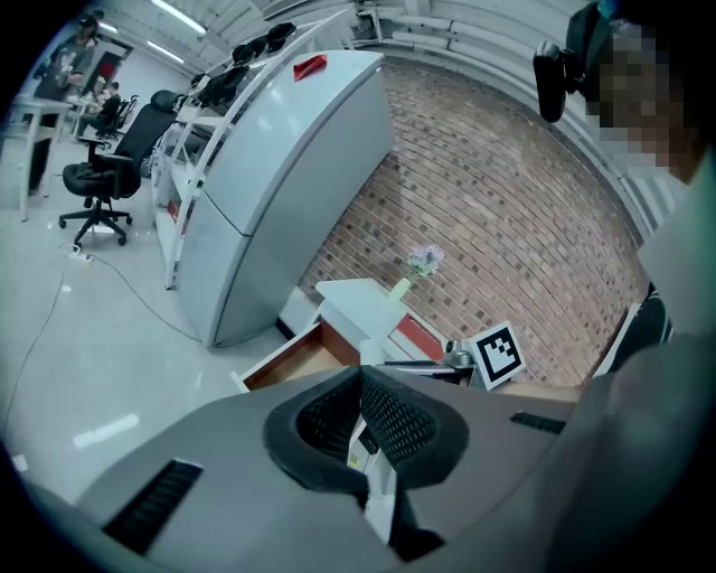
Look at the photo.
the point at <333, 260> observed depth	1.12 m
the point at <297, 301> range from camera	1.18 m
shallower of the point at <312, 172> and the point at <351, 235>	the point at <312, 172>
